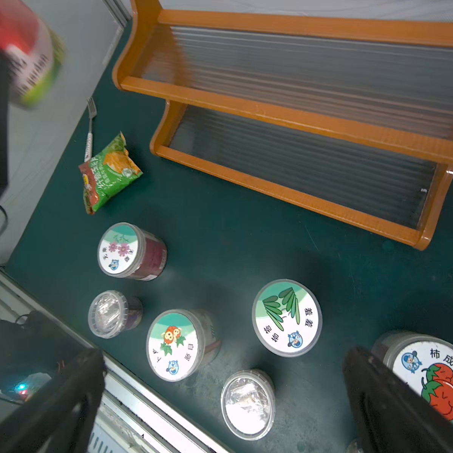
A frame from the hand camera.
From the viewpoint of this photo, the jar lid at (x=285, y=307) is 12.4 in away.
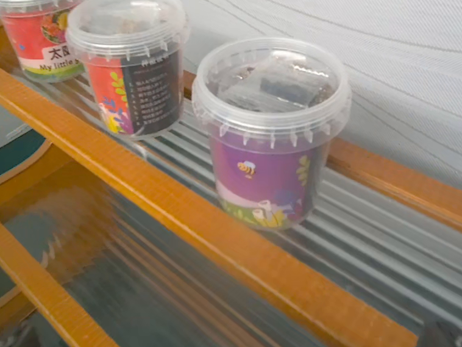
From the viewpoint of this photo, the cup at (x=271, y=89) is 7.4 in away.
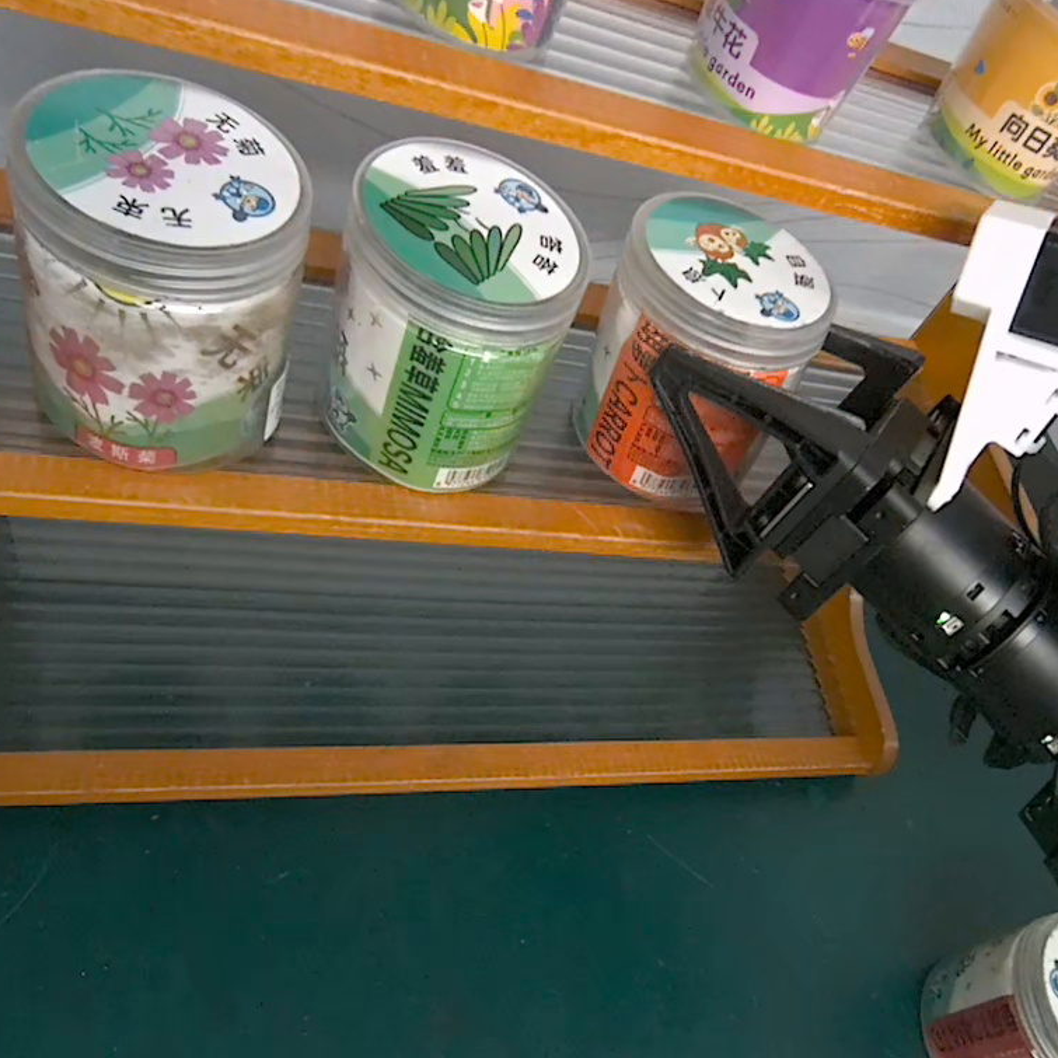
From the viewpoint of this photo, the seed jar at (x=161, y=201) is 10.5 in away.
